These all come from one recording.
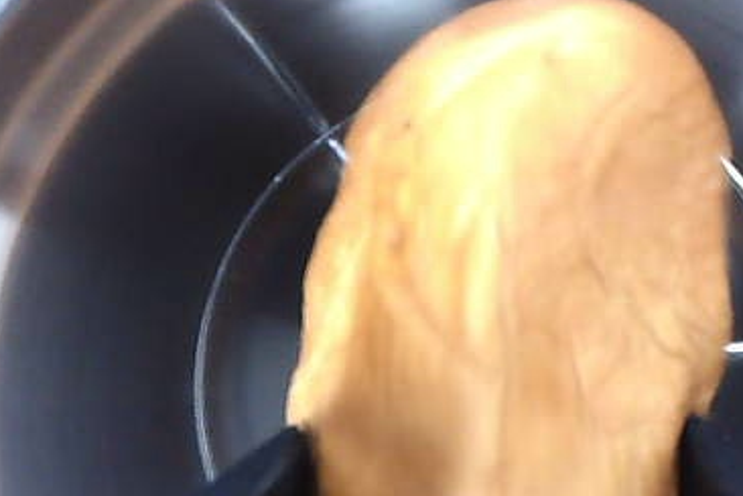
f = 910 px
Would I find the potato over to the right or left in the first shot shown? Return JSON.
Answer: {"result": "right"}
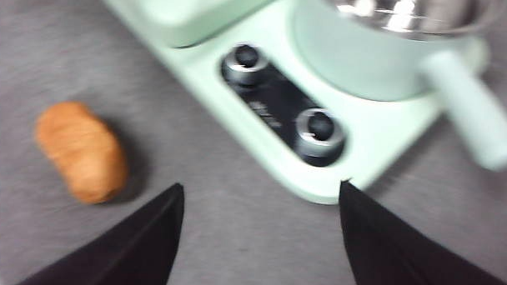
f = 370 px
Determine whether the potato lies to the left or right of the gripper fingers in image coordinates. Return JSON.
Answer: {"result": "left"}
